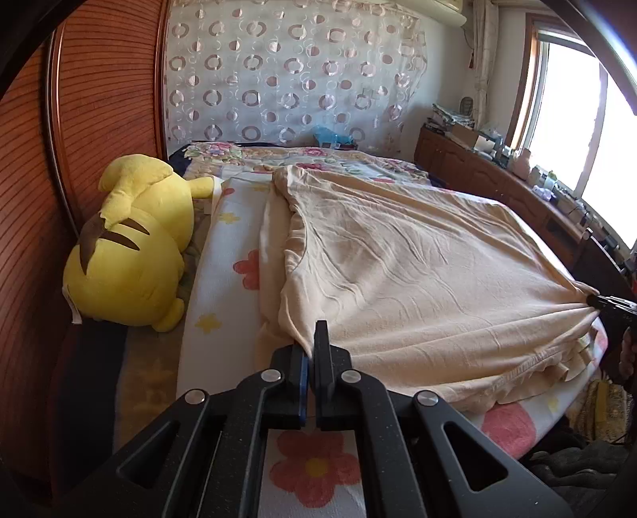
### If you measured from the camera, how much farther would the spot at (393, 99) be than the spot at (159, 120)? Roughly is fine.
The distance from the camera to the spot at (393, 99) minus the distance to the spot at (159, 120) comes out to 846 mm.

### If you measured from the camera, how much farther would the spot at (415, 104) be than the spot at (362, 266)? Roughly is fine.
The distance from the camera to the spot at (415, 104) minus the distance to the spot at (362, 266) comes out to 1548 mm.

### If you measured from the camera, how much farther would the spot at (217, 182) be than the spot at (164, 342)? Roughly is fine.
The distance from the camera to the spot at (217, 182) minus the distance to the spot at (164, 342) comes out to 206 mm.

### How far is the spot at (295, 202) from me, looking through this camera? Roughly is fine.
From the lens, the spot at (295, 202) is about 285 mm away.

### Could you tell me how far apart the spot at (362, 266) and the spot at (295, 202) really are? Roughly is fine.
The 3D distance between the spot at (362, 266) and the spot at (295, 202) comes to 121 mm.

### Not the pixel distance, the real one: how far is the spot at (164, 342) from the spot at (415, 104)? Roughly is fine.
A straight line from the spot at (164, 342) to the spot at (415, 104) would be 2467 mm long.

